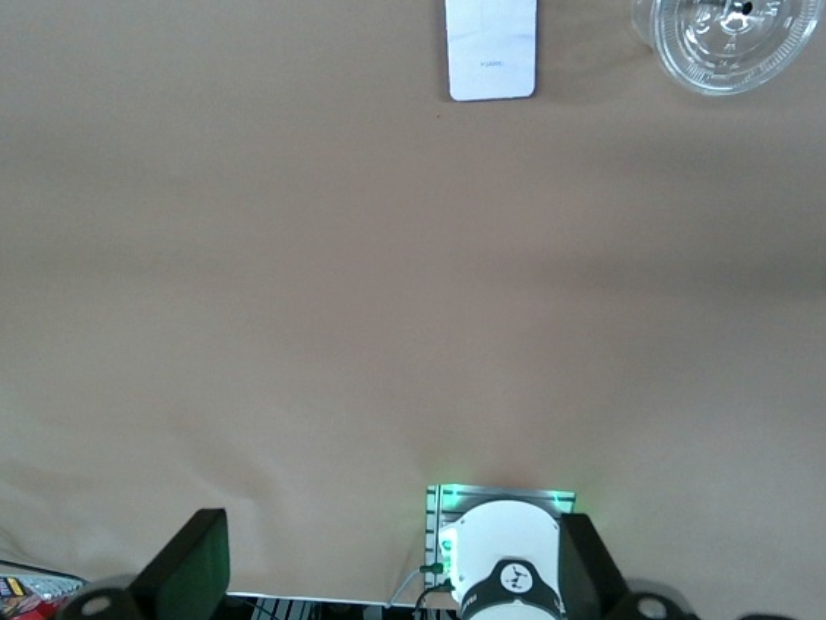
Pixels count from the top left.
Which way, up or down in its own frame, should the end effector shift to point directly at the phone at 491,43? up
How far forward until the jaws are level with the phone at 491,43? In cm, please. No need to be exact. 35
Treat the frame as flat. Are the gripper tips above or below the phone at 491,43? below
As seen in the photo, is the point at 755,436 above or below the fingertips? above
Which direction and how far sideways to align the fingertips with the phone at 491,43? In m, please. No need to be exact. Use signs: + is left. -0.06
